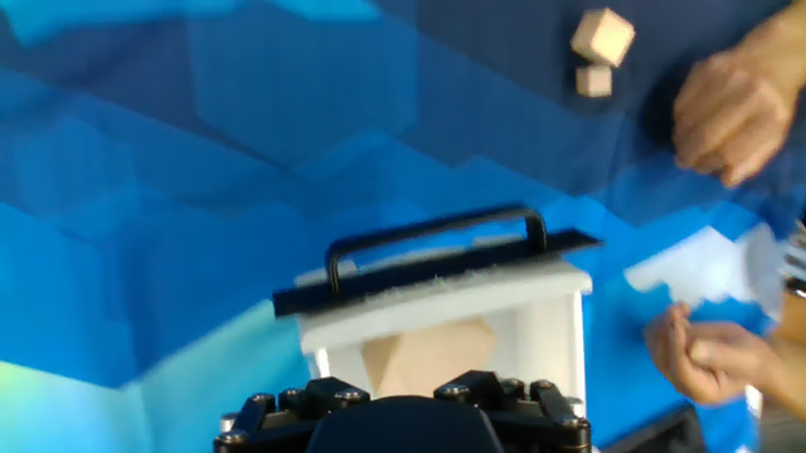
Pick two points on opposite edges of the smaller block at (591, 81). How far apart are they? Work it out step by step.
Real span ≈ 2.7 cm
Endpoints: (577, 81), (611, 81)
Span in pixels = 611 - 577 = 34 px
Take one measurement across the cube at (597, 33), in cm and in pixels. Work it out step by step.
Real span ≈ 4.3 cm
Endpoints: (580, 25), (627, 48)
Span in pixels = √((627 - 580)² + (48 - 25)²) = 52 px
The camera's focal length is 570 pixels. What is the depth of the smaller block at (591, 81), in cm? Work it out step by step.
Distance = focal length × real span / span in pixels = 570 × 2.7 / 34 = 45.3 cm
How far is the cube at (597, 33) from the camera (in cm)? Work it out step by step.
Distance = focal length × real span / span in pixels = 570 × 4.3 / 52 = 47.1 cm
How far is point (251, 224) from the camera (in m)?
0.464
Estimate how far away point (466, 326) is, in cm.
36.1
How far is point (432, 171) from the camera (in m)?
0.485
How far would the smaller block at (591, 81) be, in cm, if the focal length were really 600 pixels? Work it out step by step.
Distance = focal length × real span / span in pixels = 600 × 2.7 / 34 = 47.6 cm
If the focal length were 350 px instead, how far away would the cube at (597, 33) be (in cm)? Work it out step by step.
Distance = focal length × real span / span in pixels = 350 × 4.3 / 52 = 28.9 cm
